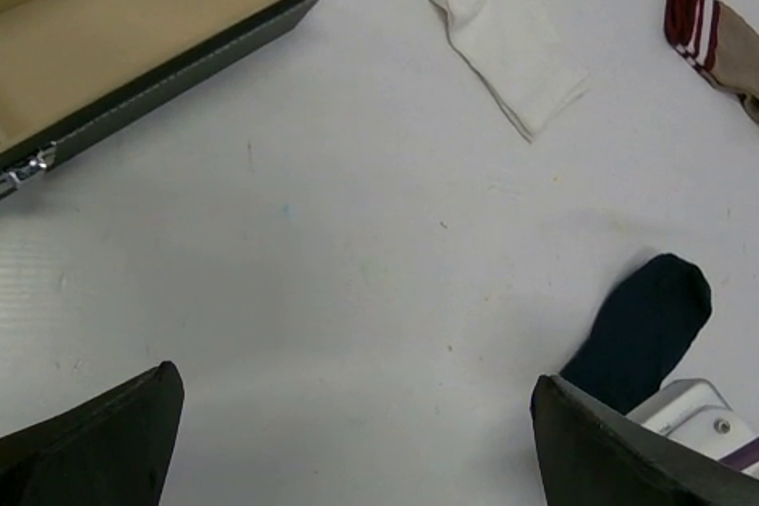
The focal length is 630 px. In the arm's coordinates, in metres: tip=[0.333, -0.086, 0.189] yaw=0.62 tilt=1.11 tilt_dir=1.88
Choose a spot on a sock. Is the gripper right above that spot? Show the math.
Sock: at (652, 315)
Where the gripper would land: (175, 389)
Gap right in the picture ≈ 0.344 m
Gap up in the picture ≈ 0.062 m
Picture right, in the arm's axes = (cos(yaw), sin(yaw)) = (cos(0.62), sin(0.62)) = (0.814, 0.581)
Picture up, in the arm's axes = (-sin(yaw), cos(yaw)) = (-0.581, 0.814)
Move = gap right · picture right + gap up · picture up = 0.344 · (0.814, 0.581) + 0.062 · (-0.581, 0.814) = (0.244, 0.250) m
Goal = tip + move = (0.333, -0.086) + (0.244, 0.250) = (0.577, 0.164) m
Distance to move = √(0.244² + 0.250²) = 0.349 m
Lined up (within 0.02 m)? 0.349 ≥ 0.02, so no
